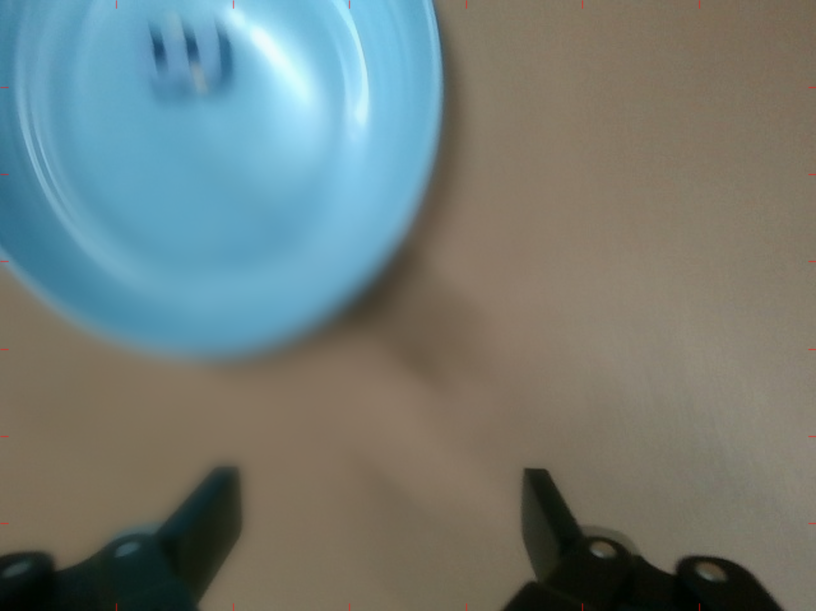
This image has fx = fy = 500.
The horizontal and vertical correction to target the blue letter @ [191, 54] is 7.7 centimeters to the left and 16.1 centimeters up.
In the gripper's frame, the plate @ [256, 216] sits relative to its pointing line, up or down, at 9.7 centimeters up.
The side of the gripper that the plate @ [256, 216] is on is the left.
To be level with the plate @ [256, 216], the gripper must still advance 4.8 centimeters.
